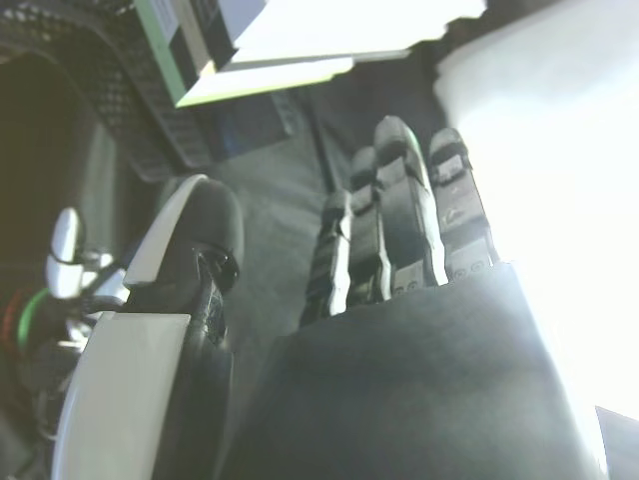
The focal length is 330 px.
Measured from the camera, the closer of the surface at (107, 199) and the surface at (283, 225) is the surface at (107, 199).
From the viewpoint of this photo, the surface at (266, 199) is 82.7 cm away.
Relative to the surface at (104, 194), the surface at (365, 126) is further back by 25.3 cm.
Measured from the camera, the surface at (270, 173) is 82.1 cm away.
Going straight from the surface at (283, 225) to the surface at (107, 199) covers 38.0 cm.
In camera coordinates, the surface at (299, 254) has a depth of 90.7 cm.
